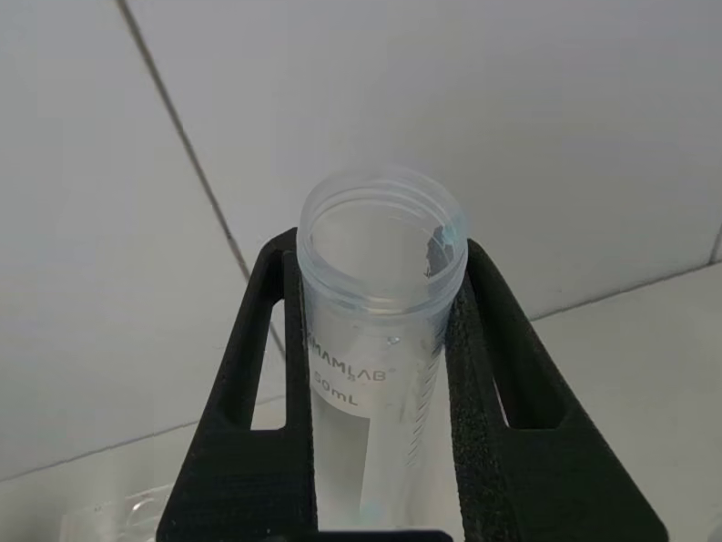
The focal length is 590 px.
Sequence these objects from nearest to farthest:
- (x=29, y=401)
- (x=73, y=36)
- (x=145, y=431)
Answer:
(x=73, y=36) → (x=29, y=401) → (x=145, y=431)

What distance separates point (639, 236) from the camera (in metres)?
0.518

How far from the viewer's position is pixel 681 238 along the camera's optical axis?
0.534 m

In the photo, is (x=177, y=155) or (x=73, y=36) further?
(x=177, y=155)

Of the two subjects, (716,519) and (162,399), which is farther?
(162,399)

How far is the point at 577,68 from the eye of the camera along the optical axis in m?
0.388

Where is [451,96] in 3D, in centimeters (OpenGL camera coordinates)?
(5.6, 11.1, -37.6)

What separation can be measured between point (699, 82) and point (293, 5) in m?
0.293

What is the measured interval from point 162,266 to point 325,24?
19.6 centimetres

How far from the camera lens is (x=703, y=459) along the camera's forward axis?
0.459 m

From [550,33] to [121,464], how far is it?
489 millimetres

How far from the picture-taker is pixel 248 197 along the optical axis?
38.3 centimetres

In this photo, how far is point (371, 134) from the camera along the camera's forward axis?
0.378 metres

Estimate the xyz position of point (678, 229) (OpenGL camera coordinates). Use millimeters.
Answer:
(274, 36, -525)

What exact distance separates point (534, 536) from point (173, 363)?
0.443m

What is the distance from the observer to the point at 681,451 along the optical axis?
0.466 meters

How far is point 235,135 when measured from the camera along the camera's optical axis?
0.352m

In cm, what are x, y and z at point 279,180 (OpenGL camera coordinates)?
(-5.4, 5.9, -38.2)

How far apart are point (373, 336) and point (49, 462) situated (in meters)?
0.534

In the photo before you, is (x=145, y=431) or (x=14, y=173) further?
(x=145, y=431)

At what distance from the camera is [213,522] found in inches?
2.62

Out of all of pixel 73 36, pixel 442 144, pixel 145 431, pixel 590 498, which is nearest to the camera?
pixel 590 498

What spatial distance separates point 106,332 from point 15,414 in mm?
125
